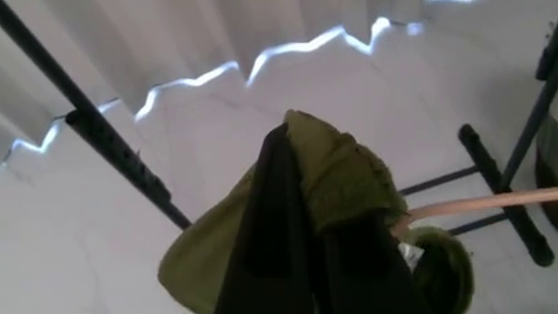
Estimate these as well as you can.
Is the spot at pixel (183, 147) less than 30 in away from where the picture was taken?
No

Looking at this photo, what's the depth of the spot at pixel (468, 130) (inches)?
Around 49.0 in.

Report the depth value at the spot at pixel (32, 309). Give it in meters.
I'd say 1.287 m.

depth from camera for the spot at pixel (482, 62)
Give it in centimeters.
Roughly 140.5 cm.

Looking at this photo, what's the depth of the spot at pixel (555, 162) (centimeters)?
It's roughly 96.6 cm from the lens.

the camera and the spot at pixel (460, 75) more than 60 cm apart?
Yes

